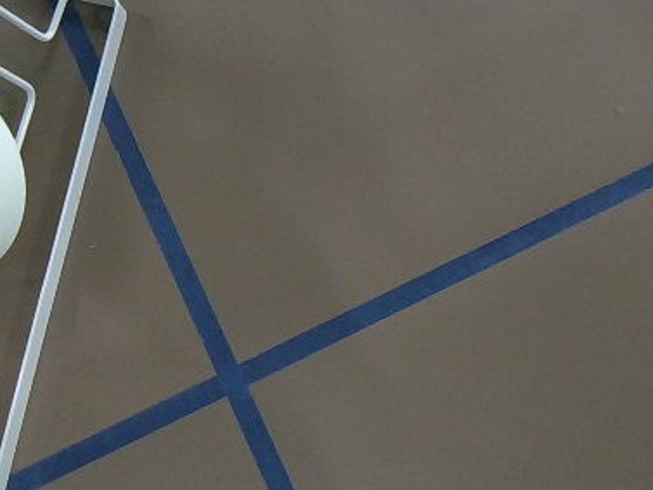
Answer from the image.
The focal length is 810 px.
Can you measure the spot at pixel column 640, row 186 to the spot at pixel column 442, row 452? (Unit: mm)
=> 146 mm
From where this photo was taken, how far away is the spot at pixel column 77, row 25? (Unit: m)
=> 0.369 m
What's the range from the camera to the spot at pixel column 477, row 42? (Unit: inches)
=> 14.3 in
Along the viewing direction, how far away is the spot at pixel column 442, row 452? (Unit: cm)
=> 34.8 cm
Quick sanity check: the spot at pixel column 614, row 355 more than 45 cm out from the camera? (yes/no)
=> no
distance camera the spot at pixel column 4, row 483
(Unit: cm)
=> 34.9 cm
